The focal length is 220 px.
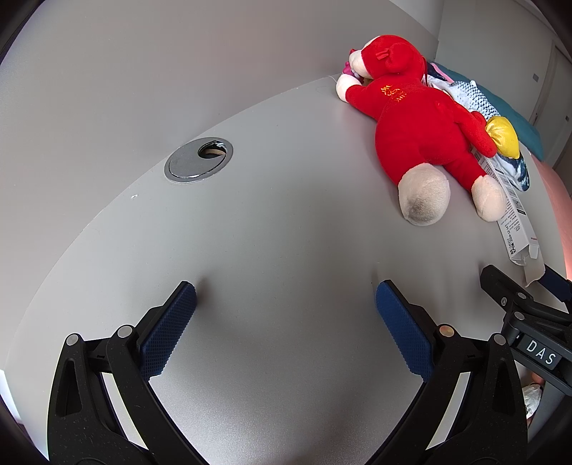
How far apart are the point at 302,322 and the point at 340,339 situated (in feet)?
0.074

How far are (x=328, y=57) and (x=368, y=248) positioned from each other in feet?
1.046

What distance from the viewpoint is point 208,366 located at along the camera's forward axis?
94mm

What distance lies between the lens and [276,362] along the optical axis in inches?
3.78

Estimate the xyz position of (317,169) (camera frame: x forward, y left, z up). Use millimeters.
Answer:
(165, -23, 46)

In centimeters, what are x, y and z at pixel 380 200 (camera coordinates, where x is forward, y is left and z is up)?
(14.9, -6.7, 2.1)

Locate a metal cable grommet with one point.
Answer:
(198, 159)

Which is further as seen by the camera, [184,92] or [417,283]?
[184,92]

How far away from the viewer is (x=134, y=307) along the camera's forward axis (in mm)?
108

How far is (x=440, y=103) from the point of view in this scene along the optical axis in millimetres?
124

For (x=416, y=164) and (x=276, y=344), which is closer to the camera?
(x=276, y=344)

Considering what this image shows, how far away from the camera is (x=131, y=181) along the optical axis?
0.508 feet

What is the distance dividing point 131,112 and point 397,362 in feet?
0.800

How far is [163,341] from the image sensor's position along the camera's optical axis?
2.87 inches

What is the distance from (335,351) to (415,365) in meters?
0.044

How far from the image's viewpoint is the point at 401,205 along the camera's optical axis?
0.455 feet

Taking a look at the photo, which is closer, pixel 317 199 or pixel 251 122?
pixel 317 199

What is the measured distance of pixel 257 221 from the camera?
0.458ft
